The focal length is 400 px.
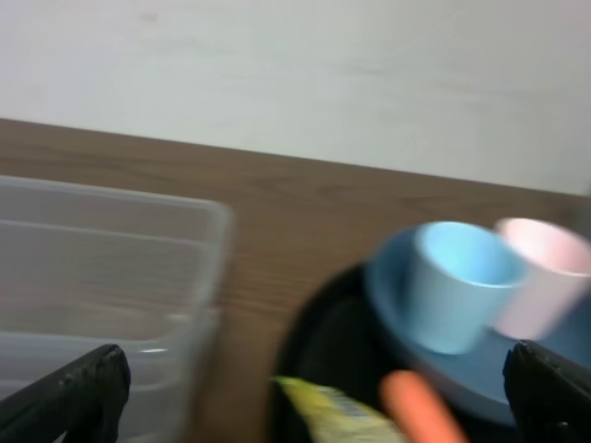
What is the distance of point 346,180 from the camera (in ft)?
1.86

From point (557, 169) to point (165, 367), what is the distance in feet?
2.11

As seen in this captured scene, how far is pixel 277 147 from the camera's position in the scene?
60.1cm

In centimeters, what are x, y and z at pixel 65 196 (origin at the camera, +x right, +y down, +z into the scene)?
(-15.2, -1.7, 27.3)

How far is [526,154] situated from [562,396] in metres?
0.61

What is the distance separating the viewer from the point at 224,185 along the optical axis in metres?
0.51

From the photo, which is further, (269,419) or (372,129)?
(372,129)

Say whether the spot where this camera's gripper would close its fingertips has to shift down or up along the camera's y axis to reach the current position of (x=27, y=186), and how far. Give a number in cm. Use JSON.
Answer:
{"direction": "up", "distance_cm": 5.7}

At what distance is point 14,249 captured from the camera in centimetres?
29.7

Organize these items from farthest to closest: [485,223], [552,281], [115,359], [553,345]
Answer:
1. [485,223]
2. [553,345]
3. [552,281]
4. [115,359]

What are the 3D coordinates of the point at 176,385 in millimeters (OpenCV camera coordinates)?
(-59, 82, 201)

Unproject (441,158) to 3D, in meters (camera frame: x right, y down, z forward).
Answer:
(0.223, -0.097, 0.597)

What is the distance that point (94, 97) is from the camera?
580 mm

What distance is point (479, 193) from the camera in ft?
1.92

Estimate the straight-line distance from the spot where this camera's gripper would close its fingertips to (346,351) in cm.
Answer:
22.2

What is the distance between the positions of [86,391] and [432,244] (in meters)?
0.27

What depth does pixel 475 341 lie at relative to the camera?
0.992ft

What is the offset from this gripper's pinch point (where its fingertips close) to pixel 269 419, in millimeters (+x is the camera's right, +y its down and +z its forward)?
(-20, 83, 142)

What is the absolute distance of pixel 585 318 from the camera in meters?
0.31

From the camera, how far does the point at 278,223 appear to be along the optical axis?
0.45 metres

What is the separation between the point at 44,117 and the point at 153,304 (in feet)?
1.43

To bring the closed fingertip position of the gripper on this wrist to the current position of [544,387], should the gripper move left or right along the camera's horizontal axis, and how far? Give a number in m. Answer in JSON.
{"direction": "right", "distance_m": 0.046}

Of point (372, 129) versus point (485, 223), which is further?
point (372, 129)

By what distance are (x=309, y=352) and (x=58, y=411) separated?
0.792 feet

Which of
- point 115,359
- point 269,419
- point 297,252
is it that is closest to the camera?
point 115,359

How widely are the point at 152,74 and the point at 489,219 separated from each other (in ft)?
1.64

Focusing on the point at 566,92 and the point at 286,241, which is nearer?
the point at 286,241
